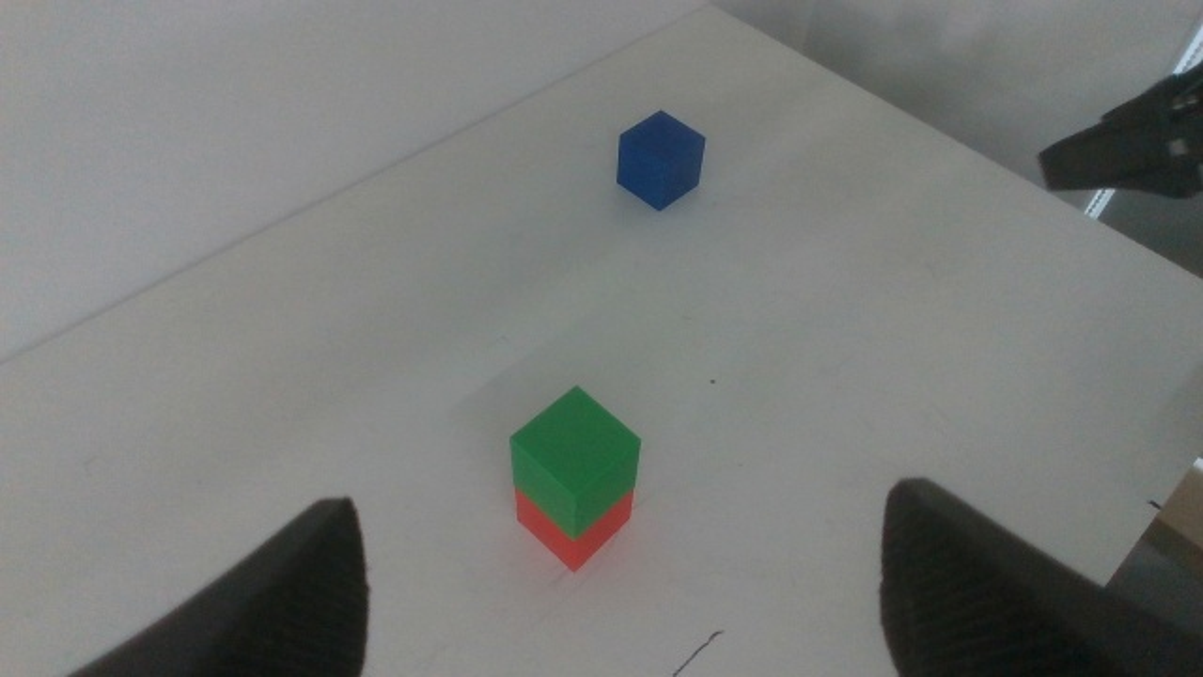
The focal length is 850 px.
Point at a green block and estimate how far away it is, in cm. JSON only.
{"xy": [574, 450], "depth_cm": 44.0}
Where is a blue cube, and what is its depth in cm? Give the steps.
Location: (662, 147)
Endpoints: (622, 133), (697, 185)
Span in the image = sqrt((697 - 622)^2 + (185 - 133)^2) = 91 px
Real span ≈ 7.9 cm
Distance = focal length * real span / span in the image = 850 * 7.9 / 91 = 73.8 cm
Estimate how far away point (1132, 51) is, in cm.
78.5
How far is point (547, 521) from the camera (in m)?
0.485
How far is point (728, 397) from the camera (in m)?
0.603
